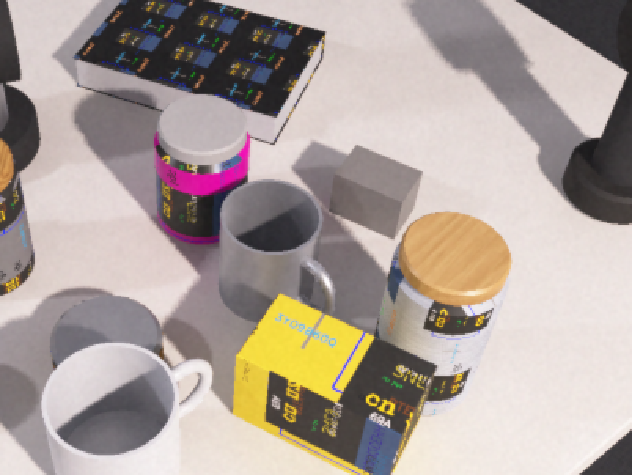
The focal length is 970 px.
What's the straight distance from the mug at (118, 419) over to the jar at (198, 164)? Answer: Estimated: 20.7 cm.
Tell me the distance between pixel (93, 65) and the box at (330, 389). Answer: I'd say 45.1 cm.
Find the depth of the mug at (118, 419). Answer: About 71.2 cm.
